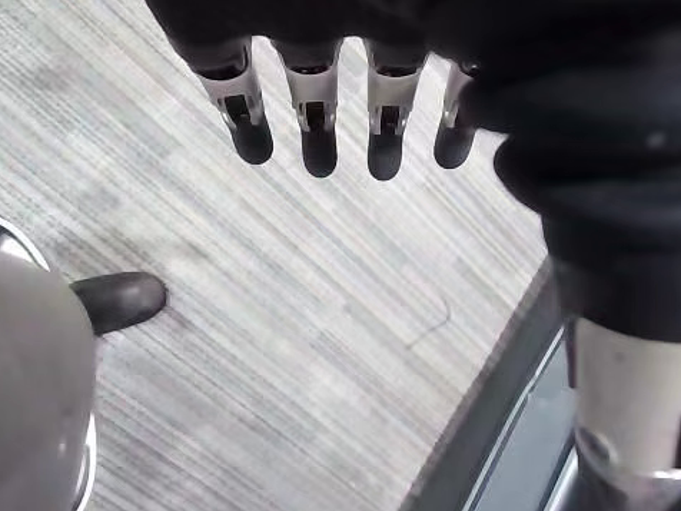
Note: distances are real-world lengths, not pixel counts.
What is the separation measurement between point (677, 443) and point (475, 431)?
630mm

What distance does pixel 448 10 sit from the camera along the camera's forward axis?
6.2cm

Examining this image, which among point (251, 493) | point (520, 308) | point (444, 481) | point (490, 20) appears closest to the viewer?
point (490, 20)

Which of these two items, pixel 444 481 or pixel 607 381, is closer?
pixel 607 381

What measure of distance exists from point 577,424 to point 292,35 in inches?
4.00

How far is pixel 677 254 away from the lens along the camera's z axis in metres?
0.058

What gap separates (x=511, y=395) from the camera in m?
0.620

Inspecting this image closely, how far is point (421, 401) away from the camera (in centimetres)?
65.4

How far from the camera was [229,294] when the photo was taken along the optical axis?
0.585 m

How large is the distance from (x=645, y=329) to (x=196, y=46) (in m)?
0.109

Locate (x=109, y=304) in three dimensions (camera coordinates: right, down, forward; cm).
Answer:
(-25.6, 5.5, 50.2)

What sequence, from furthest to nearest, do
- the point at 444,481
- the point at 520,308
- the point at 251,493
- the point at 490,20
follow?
the point at 520,308 → the point at 444,481 → the point at 251,493 → the point at 490,20

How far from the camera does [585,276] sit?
0.069 metres

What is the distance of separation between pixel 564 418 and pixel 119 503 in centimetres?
58.8

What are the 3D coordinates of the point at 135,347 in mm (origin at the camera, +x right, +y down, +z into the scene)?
(-249, 112, 546)

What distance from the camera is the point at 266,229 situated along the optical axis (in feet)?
2.002

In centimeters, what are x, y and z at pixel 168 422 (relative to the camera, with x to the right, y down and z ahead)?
(-21.2, 20.7, 54.6)

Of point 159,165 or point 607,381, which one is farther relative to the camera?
point 159,165

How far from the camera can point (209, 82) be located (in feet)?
0.433

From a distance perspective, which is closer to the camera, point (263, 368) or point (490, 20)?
point (490, 20)

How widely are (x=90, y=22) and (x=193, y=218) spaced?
0.872ft

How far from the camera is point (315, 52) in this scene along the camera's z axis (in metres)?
0.108

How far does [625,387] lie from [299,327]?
551 mm
